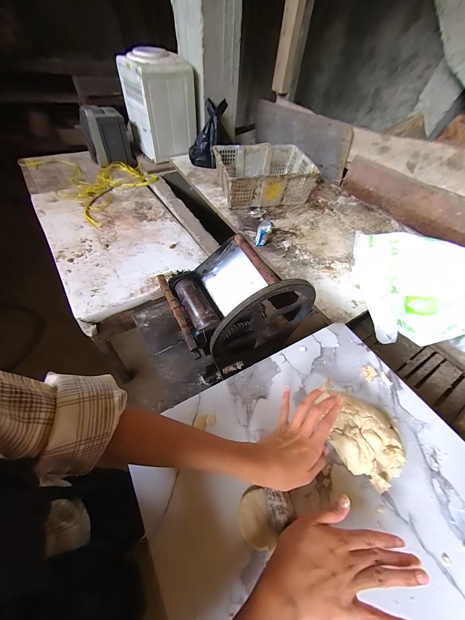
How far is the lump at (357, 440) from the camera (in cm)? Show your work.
Edges: (319, 400), (403, 466)
Actual size ≈ 16.8 cm
Size in pixels = √((403 - 319)² + (466 - 400)²) = 107 px
Focal length ≈ 230 px
Distance from the camera = focal length × actual size / size in pixels = 230 × 16.8 / 107 = 36.1 cm
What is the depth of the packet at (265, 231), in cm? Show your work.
Edges: (267, 219), (261, 246)
Actual size ≈ 12.1 cm
Size in pixels = √((267 - 261)² + (246 - 219)²) = 28 px
Distance from the camera = focal length × actual size / size in pixels = 230 × 12.1 / 28 = 99.4 cm
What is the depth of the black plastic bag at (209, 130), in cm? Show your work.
Edges: (225, 99), (201, 167)
Actual size ≈ 41.6 cm
Size in pixels = √((225 - 201)² + (167 - 99)²) = 72 px
Distance from the camera = focal length × actual size / size in pixels = 230 × 41.6 / 72 = 132.9 cm
